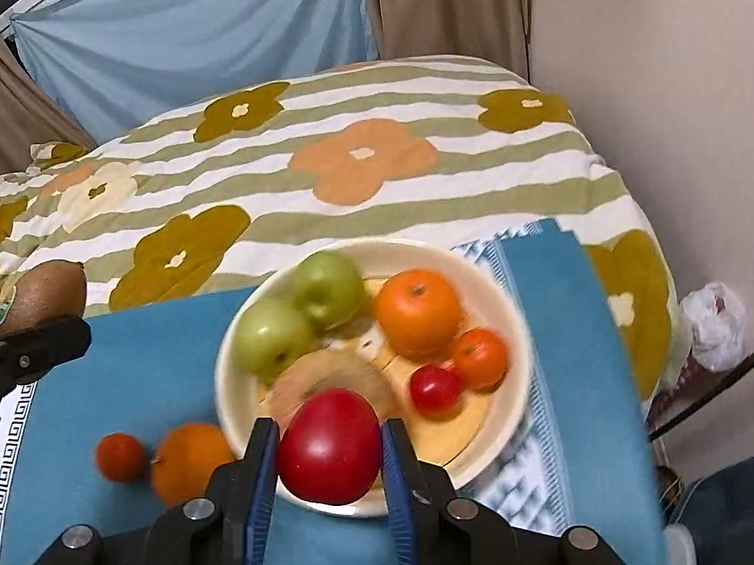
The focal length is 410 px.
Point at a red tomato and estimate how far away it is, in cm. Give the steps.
Pixel: (438, 390)
Opposite edges: (427, 418), (441, 367)
Apparent span = sqrt((441 - 427)**2 + (418 - 367)**2) = 53 px
Actual span ~ 3.1 cm
Distance = focal length * actual span / apparent span = 410 * 3.1 / 53 = 24.0 cm
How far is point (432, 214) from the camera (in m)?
0.621
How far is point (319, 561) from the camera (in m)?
0.213
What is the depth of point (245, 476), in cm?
8.7
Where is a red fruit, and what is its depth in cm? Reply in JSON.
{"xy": [331, 443], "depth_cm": 10.7}
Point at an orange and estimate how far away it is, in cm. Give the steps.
Pixel: (419, 312)
Opposite edges: (398, 274), (443, 353)
Apparent span = sqrt((443 - 398)**2 + (353 - 274)**2) = 91 px
Actual span ~ 5.9 cm
Distance = focal length * actual span / apparent span = 410 * 5.9 / 91 = 26.6 cm
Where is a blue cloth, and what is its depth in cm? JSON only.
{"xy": [260, 0], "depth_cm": 103.8}
